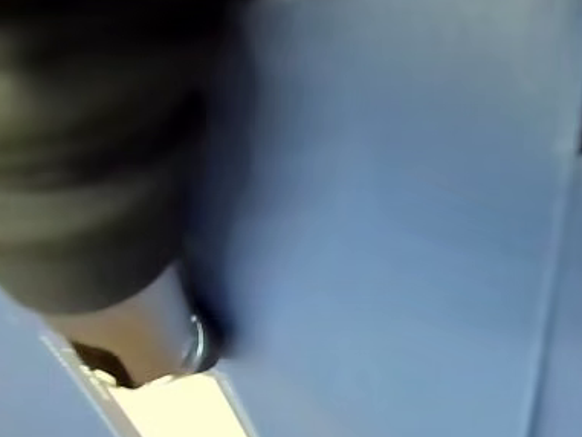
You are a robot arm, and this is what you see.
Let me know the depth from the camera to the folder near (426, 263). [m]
0.072

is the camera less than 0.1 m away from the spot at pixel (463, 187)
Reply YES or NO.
YES.

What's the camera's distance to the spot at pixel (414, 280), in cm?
7.4

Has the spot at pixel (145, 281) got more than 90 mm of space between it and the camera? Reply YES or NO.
NO.

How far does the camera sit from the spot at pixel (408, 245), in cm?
7.1

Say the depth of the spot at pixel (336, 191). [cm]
7.0

